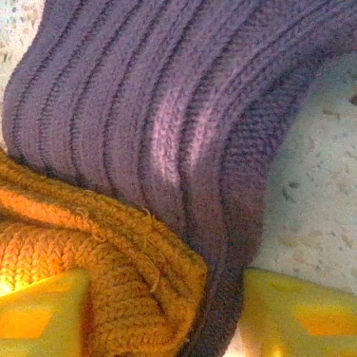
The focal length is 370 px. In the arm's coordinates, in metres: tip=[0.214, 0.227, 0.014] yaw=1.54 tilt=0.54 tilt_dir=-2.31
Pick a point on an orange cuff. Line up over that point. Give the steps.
Orange cuff: pixel (127, 268)
Spot straight below the gripper: (172, 286)
Offset right in the picture ≈ -0.005 m
Offset up in the picture ≈ 0.009 m
Picture right, in the arm's axes = (cos(yaw), sin(yaw)) = (cos(1.54), sin(1.54)) = (0.031, 1.000)
Picture up, in the arm's axes = (-sin(yaw), cos(yaw)) = (-1.000, 0.031)
Move = offset right × picture right + offset up × picture up = -0.005 × (0.031, 1.000) + 0.009 × (-1.000, 0.031) = (-0.009, -0.005) m
Target = tip + move = (0.214, 0.227) + (-0.009, -0.005) = (0.205, 0.222) m
Length of the move = √((-0.009)² + (-0.005)²) = 0.010 m
Lined up already (within 0.02 m)? 0.010 < 0.02, so yes
